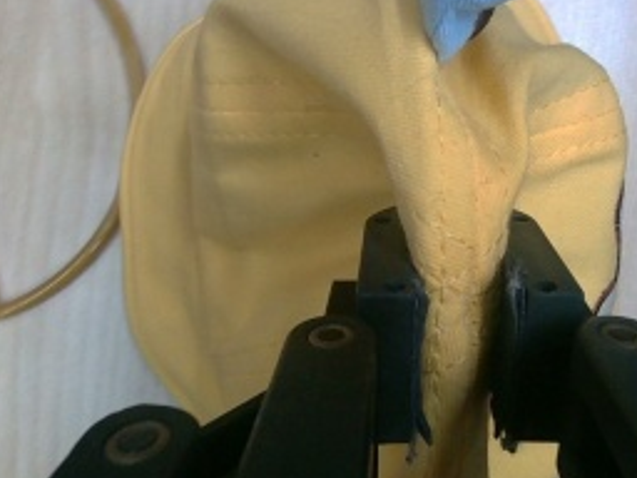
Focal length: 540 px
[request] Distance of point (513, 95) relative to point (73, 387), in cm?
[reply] It comes to 19.3 centimetres.
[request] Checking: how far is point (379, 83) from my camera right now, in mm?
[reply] Somewhere near 88 millimetres.
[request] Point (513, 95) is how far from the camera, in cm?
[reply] Maybe 9.9 centimetres.
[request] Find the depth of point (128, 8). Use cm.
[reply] About 20.7 centimetres.
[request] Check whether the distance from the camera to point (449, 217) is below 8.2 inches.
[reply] yes
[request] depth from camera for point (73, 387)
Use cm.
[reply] Point (73, 387) sits about 21.8 centimetres away.
